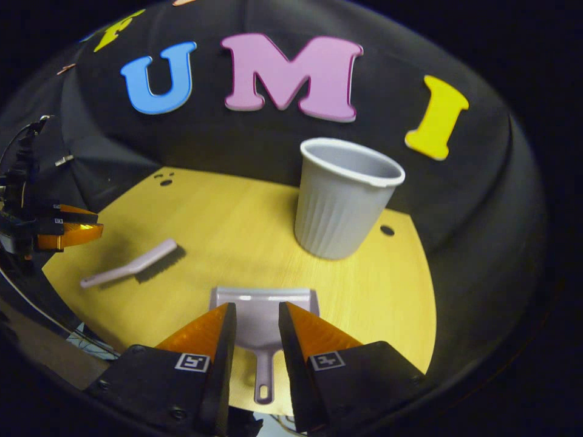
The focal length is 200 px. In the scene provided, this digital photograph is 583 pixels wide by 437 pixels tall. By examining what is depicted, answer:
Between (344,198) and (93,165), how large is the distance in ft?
3.64

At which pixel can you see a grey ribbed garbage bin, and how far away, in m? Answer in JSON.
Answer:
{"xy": [342, 200], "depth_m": 0.362}

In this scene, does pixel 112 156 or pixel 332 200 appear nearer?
pixel 332 200

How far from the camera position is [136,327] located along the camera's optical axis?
0.841ft

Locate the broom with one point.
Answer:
(132, 264)

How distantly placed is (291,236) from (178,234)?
334 millimetres

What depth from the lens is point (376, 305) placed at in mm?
397

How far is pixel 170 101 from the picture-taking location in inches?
17.27

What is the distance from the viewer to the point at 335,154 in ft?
1.69

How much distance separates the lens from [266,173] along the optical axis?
707 mm

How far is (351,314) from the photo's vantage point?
0.38 meters

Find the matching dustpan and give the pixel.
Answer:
(260, 306)

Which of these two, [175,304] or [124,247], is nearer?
[175,304]

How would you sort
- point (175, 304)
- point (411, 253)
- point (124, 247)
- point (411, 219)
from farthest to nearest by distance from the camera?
point (411, 219), point (411, 253), point (124, 247), point (175, 304)

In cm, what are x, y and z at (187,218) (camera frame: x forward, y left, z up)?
(56.2, 33.0, 0.0)

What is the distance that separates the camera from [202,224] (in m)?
0.55

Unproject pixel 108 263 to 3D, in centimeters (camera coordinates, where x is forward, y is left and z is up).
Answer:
(35.9, 51.8, -14.8)

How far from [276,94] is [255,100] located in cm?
6.4

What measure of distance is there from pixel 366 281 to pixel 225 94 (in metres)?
0.70

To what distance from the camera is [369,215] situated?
38.0cm
